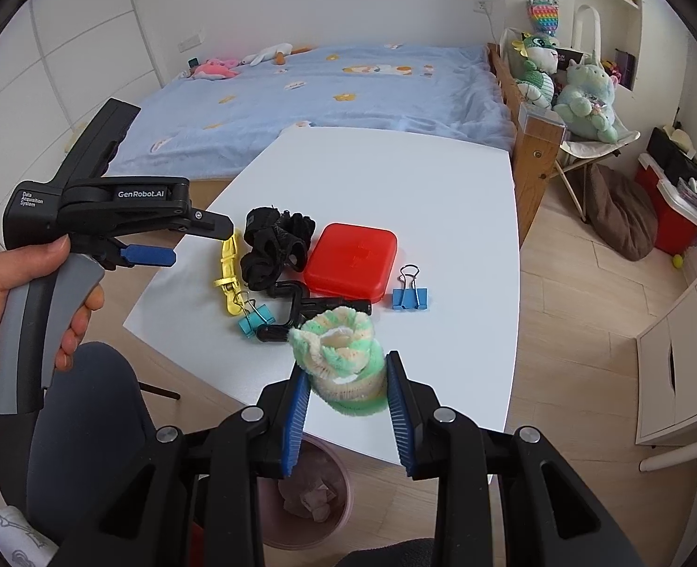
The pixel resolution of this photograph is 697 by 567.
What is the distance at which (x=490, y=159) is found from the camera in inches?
12.29

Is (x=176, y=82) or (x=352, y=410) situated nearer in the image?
(x=352, y=410)

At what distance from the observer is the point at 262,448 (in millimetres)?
67

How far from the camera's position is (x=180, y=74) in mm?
1376

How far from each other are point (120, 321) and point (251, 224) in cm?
102.0

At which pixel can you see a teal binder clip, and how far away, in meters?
(251, 319), 0.206 meters

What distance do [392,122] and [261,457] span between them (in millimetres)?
525

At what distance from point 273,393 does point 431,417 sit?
5.2 centimetres

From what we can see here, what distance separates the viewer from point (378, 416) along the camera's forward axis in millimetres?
165

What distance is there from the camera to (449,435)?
0.067 metres

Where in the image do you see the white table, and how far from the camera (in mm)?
(416, 197), 278 mm

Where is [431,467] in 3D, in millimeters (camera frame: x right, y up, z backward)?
(22, -49, -63)

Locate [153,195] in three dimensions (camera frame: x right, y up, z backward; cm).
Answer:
(-10.7, 4.9, -12.7)

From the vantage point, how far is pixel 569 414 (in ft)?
1.672

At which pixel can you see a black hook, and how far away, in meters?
[294,305], 0.205 meters

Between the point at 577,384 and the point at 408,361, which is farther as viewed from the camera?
the point at 577,384

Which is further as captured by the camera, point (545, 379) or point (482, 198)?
point (545, 379)

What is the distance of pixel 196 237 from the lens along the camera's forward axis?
28.7 centimetres

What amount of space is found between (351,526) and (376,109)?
94.3cm

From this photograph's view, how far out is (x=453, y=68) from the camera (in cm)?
84.0

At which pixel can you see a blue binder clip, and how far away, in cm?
[410,293], 20.3 cm

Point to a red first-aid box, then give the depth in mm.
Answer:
(350,263), 211 mm

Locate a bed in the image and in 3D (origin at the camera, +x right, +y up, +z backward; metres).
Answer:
[345,94], at (-0.006, 0.552, -0.712)
